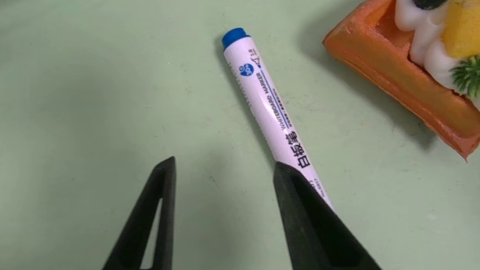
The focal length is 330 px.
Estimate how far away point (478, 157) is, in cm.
16.4
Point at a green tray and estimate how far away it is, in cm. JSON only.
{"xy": [56, 90], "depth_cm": 18.8}
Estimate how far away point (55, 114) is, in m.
0.19
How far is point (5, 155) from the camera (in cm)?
19.2
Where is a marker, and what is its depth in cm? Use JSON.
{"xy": [244, 59], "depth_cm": 16.1}
